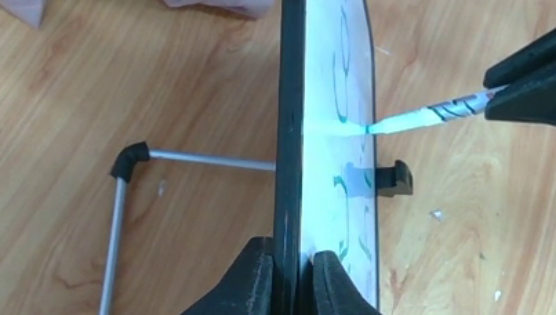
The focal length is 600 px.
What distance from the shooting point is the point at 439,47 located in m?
0.42

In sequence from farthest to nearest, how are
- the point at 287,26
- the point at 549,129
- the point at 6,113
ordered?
the point at 549,129 > the point at 6,113 > the point at 287,26

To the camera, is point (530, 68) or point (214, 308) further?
point (530, 68)

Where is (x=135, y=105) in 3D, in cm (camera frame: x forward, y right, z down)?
(34.4, -8.1, -2.9)

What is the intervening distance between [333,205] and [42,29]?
241 mm

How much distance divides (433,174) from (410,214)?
0.113ft

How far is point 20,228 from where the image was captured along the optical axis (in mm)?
303

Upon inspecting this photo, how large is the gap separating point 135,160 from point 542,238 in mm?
269

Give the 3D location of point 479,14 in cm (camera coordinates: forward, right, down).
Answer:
(44.7, 15.1, -10.7)

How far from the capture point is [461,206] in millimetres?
384

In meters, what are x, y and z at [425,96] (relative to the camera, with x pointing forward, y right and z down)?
(0.406, 0.101, -0.042)

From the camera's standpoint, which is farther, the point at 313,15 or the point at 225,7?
the point at 225,7

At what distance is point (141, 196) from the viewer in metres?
0.33

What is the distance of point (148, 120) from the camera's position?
343mm

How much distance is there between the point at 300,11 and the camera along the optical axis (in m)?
0.15

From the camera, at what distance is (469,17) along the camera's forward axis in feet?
1.45

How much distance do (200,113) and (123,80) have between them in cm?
4.8

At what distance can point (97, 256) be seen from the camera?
309mm

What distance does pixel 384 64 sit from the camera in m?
0.41

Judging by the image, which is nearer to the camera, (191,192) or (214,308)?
(214,308)

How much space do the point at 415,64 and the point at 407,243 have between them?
0.13 metres

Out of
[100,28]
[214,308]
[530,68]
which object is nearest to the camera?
[214,308]

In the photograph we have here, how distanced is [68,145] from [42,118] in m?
0.02
